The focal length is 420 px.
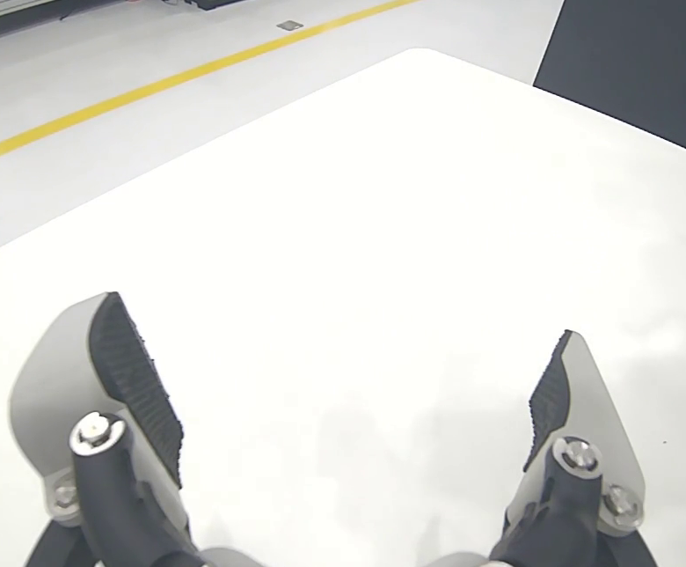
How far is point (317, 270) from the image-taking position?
1.164ft

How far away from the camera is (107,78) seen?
195.7 cm

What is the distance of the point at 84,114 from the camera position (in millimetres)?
1746

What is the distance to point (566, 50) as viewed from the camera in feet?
3.374

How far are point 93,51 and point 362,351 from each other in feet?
8.375

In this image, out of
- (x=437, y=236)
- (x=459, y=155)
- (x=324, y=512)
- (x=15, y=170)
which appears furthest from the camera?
(x=15, y=170)

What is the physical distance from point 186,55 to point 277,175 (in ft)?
6.927

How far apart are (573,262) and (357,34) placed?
2.448m

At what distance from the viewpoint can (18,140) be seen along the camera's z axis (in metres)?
1.614

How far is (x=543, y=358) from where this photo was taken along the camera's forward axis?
0.304 meters

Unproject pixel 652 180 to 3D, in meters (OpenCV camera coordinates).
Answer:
(0.340, -0.114, 0.461)

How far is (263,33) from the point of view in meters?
2.355

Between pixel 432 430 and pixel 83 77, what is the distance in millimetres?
2357

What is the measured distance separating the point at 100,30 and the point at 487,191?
273.5 cm

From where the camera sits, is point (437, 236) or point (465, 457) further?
point (437, 236)

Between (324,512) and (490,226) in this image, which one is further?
(490,226)

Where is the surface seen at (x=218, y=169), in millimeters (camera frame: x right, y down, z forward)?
(-129, -117, 442)

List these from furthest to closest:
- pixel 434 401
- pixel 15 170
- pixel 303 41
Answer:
pixel 303 41 > pixel 15 170 > pixel 434 401

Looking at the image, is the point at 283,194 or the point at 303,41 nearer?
the point at 283,194

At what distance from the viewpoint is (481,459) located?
0.830ft

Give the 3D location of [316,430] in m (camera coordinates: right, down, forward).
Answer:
(-0.017, 0.093, 0.263)

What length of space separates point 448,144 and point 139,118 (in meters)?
1.657

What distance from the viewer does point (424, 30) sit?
2501mm
